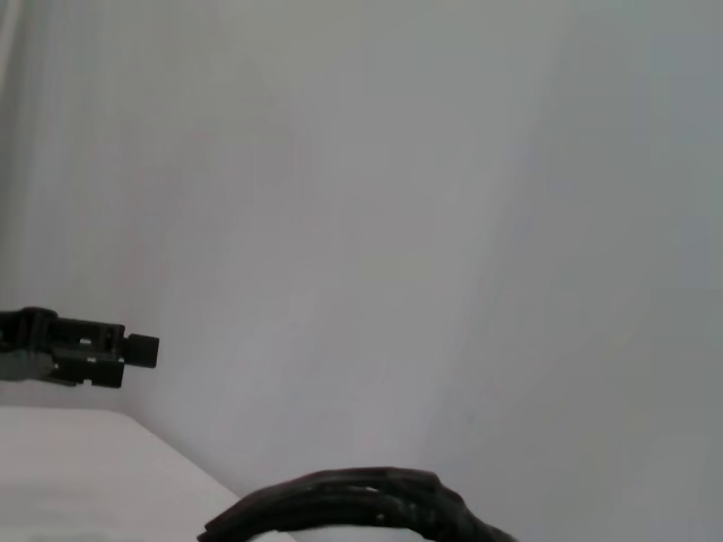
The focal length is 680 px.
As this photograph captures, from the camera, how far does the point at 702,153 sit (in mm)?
374

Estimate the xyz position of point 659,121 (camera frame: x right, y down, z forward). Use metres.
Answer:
(0.163, -0.085, 0.388)

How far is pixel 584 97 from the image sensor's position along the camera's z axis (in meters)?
0.413

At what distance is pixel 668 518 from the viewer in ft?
1.218

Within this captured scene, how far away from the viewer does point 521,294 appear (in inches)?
16.90

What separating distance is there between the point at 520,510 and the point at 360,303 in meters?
0.177

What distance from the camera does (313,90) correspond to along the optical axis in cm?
54.2

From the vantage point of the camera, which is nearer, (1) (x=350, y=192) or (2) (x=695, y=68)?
(2) (x=695, y=68)

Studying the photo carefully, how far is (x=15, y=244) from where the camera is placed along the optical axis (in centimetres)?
78.7

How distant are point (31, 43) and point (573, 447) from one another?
72.2cm

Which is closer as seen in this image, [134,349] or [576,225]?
[134,349]

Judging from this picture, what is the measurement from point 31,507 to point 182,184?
0.993ft

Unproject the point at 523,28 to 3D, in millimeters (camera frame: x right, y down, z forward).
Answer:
(98, -155, 439)

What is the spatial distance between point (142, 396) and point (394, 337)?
0.289 meters

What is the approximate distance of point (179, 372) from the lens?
0.615 metres

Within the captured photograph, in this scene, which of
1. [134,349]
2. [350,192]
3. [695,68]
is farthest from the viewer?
[350,192]

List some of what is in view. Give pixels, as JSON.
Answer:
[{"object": "handle", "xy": [363, 509]}]

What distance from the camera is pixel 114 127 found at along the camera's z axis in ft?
2.331
